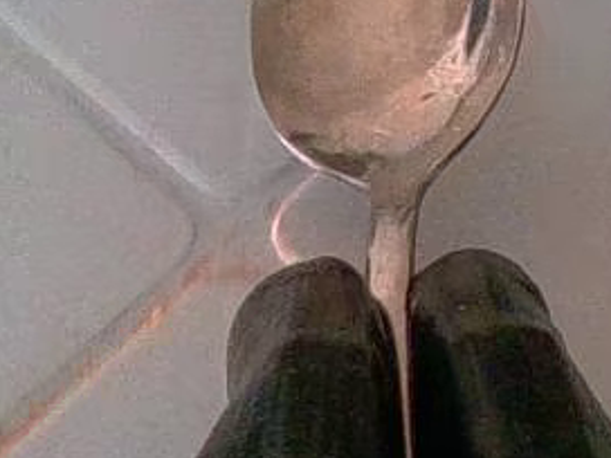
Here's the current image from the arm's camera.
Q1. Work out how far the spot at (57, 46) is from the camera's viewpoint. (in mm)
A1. 180 mm or so.

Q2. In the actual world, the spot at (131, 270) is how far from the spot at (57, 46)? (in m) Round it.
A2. 0.06 m

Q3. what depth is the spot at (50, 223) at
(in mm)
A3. The spot at (50, 223) sits about 146 mm away.

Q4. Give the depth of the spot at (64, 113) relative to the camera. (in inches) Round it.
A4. Maybe 7 in.

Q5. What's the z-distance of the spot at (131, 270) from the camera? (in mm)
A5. Somewhere near 137 mm.

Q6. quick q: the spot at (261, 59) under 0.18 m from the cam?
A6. Yes.

